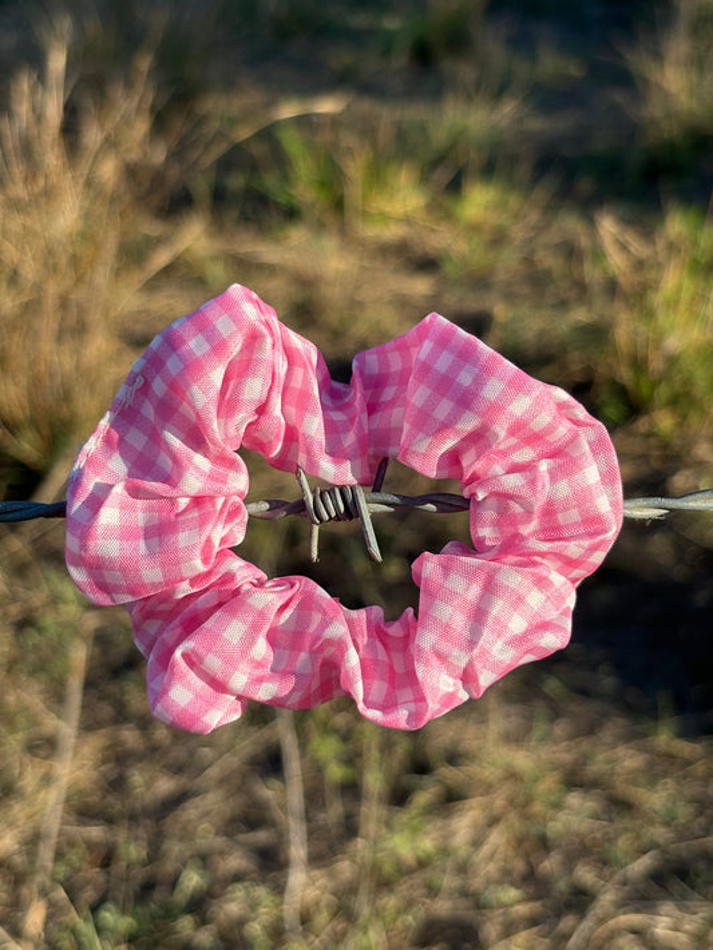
Q1. Depth of the scrunchie at pixel x=336, y=438 from the viewer? Tell me briefly.
A1. Close to 28.9 centimeters.

Q2. What's the depth to the point at x=573, y=547? Tell me briefly.
A2. About 28.4 centimeters from the camera.

Q3. Checking: how far is the point at x=442, y=384 from the scrunchie at pixel x=336, y=438? Tell me briefly.
A3. 2.7 centimeters

Q4. Say the depth of the wire barb at pixel x=340, y=509. Tell me briefly.
A4. The camera is 28.6 centimeters from the wire barb at pixel x=340, y=509.

Q5. How far off is the point at x=442, y=384 from whoever took this picture? Tell me briefly.
A5. About 27.9 centimeters.

Q6. Let me know the depth of the point at x=229, y=692. Tell me briefly.
A6. I'd estimate 28.2 centimeters.

Q7. Is the point at x=260, y=365 at less than 60 centimeters from the camera?
A7. Yes.

